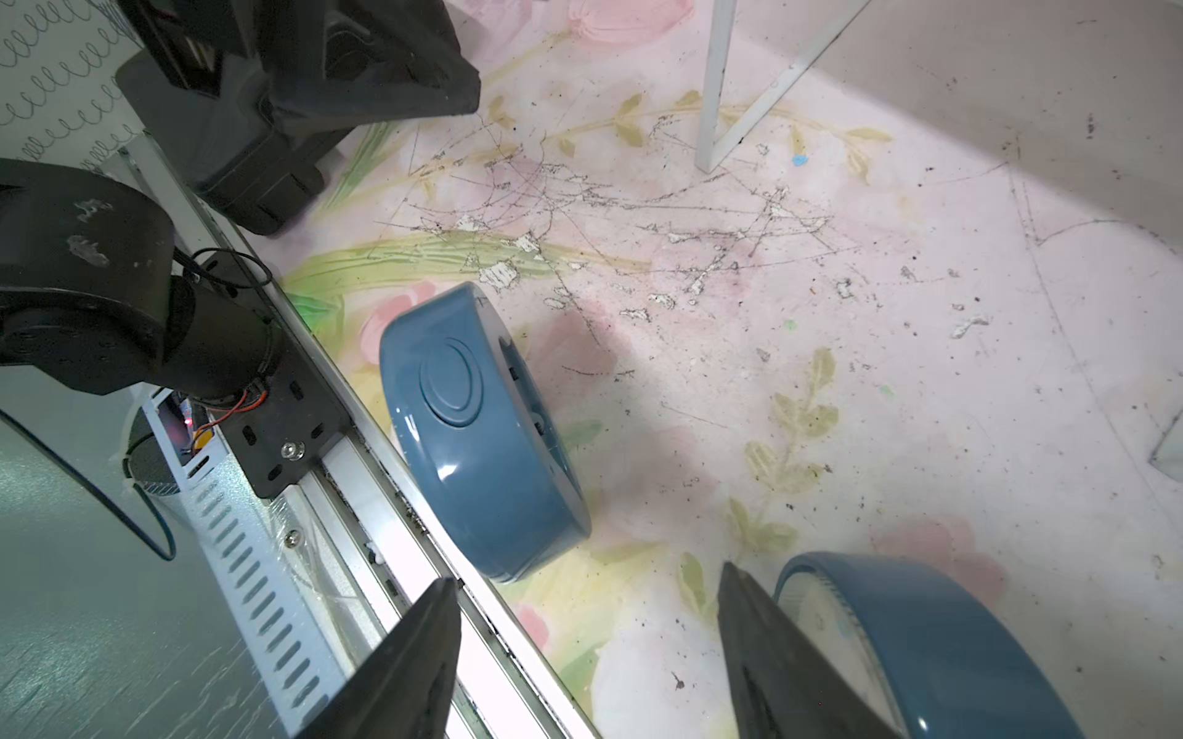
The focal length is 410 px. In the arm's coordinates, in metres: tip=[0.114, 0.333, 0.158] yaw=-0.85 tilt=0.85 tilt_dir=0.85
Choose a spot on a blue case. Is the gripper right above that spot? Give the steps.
Blue case: pixel (482, 448)
Spot straight below the gripper: (626, 564)
Offset right in the image ≈ -0.038 m
Offset up in the image ≈ 0.037 m
Image right, in the arm's axes = (cos(yaw), sin(yaw)) = (cos(-0.85), sin(-0.85)) = (0.660, -0.751)
Image up, in the arm's axes = (-sin(yaw), cos(yaw)) = (0.751, 0.660)
Move = offset right · image right + offset up · image up = -0.038 · (0.660, -0.751) + 0.037 · (0.751, 0.660) = (0.003, 0.053) m
Goal = tip + move = (0.114, 0.333) + (0.003, 0.053) = (0.117, 0.386) m
Length of the move = √(0.003² + 0.053²) = 0.053 m
Lined up (within 0.02 m)? 0.053 ≥ 0.02, so no
